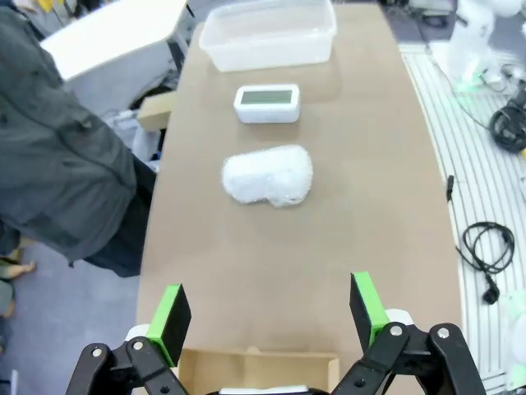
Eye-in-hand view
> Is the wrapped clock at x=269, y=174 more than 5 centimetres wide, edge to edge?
Yep
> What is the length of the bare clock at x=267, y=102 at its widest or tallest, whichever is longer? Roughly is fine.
14 centimetres
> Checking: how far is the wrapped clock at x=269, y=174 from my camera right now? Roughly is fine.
49 centimetres
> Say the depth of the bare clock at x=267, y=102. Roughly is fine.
60 centimetres
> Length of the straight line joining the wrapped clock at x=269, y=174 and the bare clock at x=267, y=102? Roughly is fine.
19 centimetres
